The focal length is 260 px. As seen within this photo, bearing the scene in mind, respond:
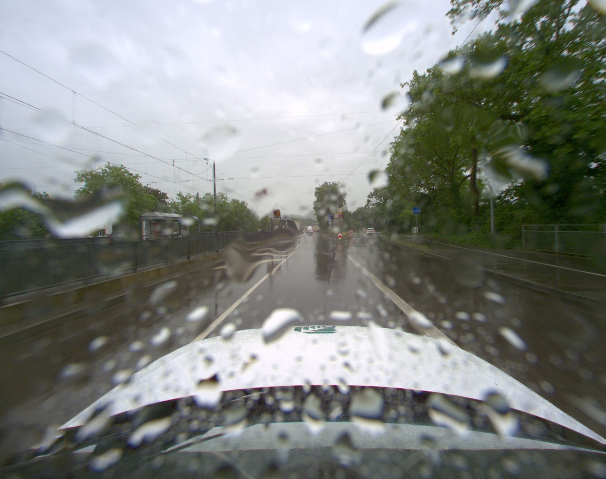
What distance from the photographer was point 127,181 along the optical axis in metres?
37.6

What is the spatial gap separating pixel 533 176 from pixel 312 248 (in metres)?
20.5

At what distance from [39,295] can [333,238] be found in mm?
26010

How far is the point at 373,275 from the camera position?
26.9ft

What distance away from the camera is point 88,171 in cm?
3745

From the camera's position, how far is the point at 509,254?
451 inches

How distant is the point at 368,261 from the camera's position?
93.6 feet

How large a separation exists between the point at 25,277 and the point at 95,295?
4.16 feet

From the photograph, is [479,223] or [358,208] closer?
[479,223]

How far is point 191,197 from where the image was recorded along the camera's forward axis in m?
74.6

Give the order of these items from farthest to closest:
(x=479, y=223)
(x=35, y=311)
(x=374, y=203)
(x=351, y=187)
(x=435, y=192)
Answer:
(x=374, y=203) → (x=435, y=192) → (x=351, y=187) → (x=479, y=223) → (x=35, y=311)

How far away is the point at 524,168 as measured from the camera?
1063 centimetres

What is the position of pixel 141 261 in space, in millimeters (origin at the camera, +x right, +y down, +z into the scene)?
(-4323, 563, 7155)

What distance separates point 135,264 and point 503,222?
66.8ft

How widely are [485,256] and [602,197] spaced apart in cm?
569

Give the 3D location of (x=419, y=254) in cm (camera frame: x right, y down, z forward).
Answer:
(695, 87, 1528)

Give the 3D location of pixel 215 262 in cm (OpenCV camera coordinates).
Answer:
(-365, 93, 1109)

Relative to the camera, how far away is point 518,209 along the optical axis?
1657 centimetres

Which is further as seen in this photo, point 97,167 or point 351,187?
point 97,167

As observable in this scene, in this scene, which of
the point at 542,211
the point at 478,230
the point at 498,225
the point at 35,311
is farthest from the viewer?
the point at 478,230

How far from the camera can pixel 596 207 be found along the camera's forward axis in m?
9.91

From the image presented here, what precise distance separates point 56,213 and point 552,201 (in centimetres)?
4606

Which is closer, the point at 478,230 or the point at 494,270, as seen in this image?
the point at 494,270
